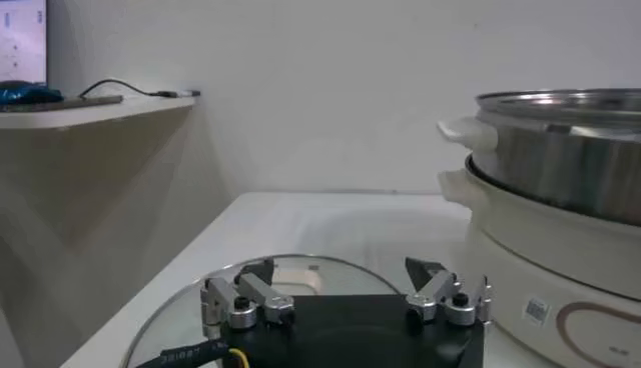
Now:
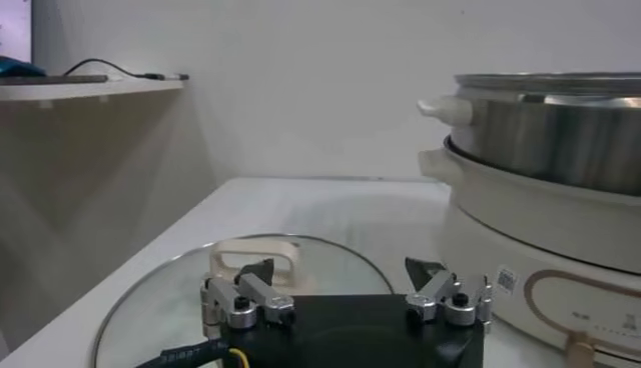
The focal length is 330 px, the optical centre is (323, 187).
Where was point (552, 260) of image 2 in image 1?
[585, 292]
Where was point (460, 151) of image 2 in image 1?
[482, 174]
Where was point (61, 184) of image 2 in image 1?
[74, 200]
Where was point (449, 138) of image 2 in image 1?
[470, 158]
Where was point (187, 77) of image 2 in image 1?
[199, 93]
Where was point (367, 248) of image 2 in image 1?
[385, 269]
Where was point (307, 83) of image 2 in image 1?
[319, 98]
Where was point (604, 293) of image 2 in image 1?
out of view
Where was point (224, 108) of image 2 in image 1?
[236, 124]
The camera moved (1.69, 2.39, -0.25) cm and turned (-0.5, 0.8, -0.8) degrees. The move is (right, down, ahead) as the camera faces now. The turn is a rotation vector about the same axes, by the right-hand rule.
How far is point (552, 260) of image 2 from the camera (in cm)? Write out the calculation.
In image 1: (585, 292)
Lens distortion: small
Corrected for the turn = (585, 292) rotated by (0.5, -0.8, 0.8) degrees = (575, 291)
Shift in y = 291 − 260 = 31 px
Pixels from centre = 291 − 187 = 104 px
Depth = (focal length × move down − pixels from centre × move ahead) ÷ shift = (330 × 2.39 − 104 × (-0.25)) ÷ 31 = (788.7 − (-26)) ÷ 31 = 814.7 ÷ 31 = 26.3 cm
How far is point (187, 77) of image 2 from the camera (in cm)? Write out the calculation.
In image 1: (199, 93)
Lens distortion: small
Corrected for the turn = (199, 93) rotated by (0.5, -0.8, 0.8) degrees = (195, 88)
Shift in y = 88 − 77 = 11 px
Pixels from centre = 88 − 187 = -99 px
Depth = (focal length × move down − pixels from centre × move ahead) ÷ shift = (330 × 2.39 − (-99) × (-0.25)) ÷ 11 = (788.7 − 24.75) ÷ 11 = 763.95 ÷ 11 = 69.5 cm
